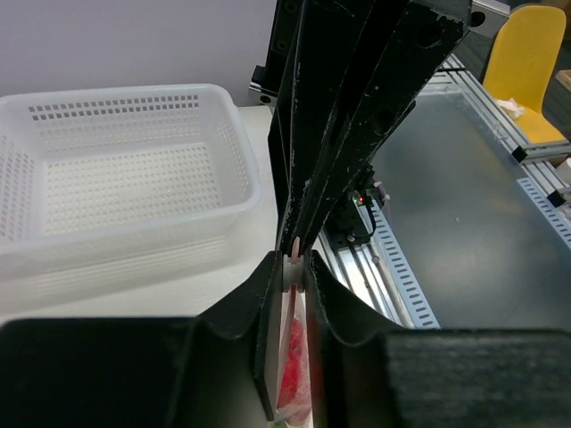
Prompt: Which is nearer to the camera, would you say: the white perforated basket @ (116, 178) or the small white zip slider @ (293, 273)?
Response: The small white zip slider.

Prompt: Could you estimate how far the surface at (148, 67) is from the camera in centimetres?
Response: 64.3 cm.

Prompt: How much larger is the depth of the surface at (405, 202) than that of the surface at (449, 40) in centimetres?
Response: 54.2 cm.

Prompt: Checking: how far is the surface at (397, 232) from my camera right now in centimetres?
Response: 61.0 cm.

Prompt: If I'm looking through this camera, how far away is the surface at (512, 137) in centimetres?
Response: 81.3 cm.

Prompt: is the surface at (444, 225) closer than 40 cm to the camera
Response: No.

